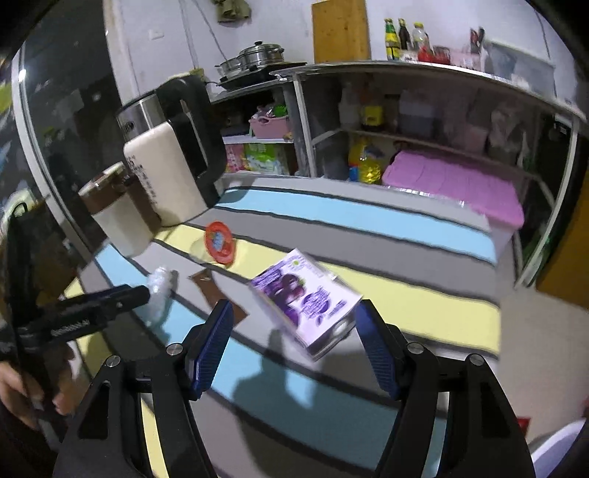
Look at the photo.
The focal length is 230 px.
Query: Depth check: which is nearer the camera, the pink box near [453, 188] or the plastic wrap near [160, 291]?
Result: the plastic wrap
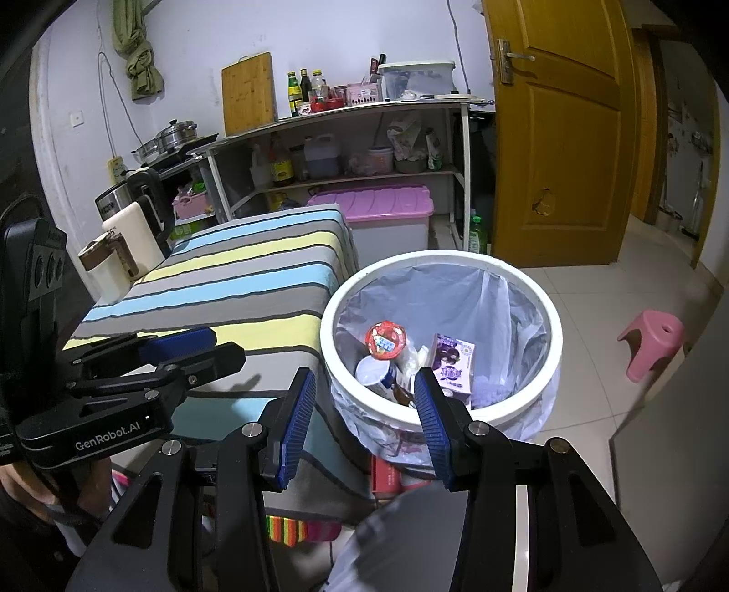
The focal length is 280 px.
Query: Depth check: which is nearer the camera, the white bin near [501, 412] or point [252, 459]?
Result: point [252, 459]
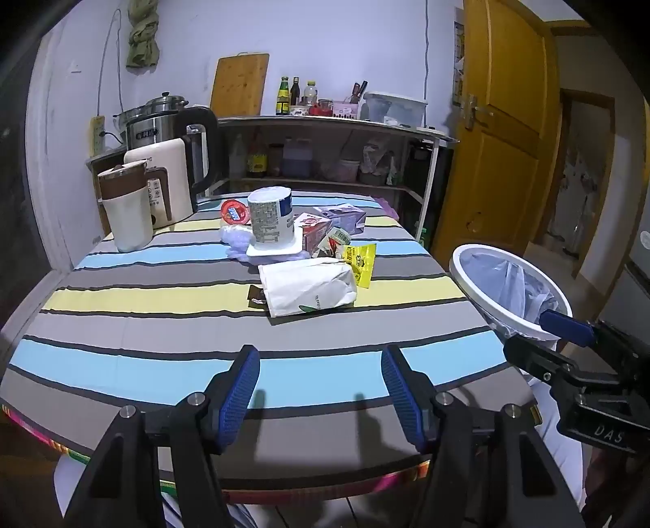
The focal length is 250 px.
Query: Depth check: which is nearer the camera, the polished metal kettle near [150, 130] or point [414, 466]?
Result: point [414, 466]
